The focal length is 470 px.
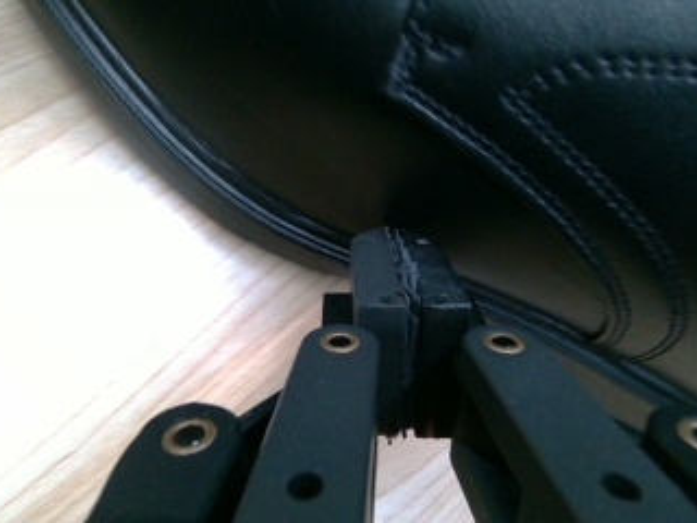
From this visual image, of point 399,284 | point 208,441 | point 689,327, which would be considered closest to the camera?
point 208,441

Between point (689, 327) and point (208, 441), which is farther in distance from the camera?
point (689, 327)

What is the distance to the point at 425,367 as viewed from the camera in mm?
86

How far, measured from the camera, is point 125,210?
11.5 centimetres

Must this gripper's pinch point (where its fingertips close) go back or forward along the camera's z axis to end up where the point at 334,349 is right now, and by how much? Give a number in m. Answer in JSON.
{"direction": "back", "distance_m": 0.038}

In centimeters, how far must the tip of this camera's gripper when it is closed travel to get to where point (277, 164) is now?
4.3

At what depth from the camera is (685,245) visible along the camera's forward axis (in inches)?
3.65

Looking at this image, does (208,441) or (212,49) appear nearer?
(208,441)

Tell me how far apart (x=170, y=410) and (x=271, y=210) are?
76 millimetres

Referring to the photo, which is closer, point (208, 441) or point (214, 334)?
point (208, 441)

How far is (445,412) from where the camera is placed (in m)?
0.089

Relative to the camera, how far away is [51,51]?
0.117 meters

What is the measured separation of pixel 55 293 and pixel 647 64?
135 millimetres

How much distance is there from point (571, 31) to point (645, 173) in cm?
3.2

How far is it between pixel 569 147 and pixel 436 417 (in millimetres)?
59

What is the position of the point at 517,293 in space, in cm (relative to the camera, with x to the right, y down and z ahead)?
(4.4, 0.8, 12.4)

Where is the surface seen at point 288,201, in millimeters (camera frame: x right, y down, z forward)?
(-17, -17, 133)

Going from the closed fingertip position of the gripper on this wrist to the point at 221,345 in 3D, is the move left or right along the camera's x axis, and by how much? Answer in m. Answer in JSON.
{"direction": "left", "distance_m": 0.040}

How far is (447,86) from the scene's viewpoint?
0.337 feet

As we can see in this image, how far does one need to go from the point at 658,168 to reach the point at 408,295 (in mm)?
61

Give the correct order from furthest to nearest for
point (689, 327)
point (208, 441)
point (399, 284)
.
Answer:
point (689, 327)
point (399, 284)
point (208, 441)

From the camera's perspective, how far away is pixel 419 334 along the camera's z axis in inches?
3.32

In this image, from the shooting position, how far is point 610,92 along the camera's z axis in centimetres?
9.6

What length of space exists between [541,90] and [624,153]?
2.2cm

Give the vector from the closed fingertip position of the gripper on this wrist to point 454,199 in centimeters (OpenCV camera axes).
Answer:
(1.6, -1.7, 0.1)

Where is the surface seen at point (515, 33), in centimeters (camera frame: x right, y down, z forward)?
(3.4, -4.6, 9.6)

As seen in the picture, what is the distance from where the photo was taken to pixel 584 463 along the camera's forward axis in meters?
0.052
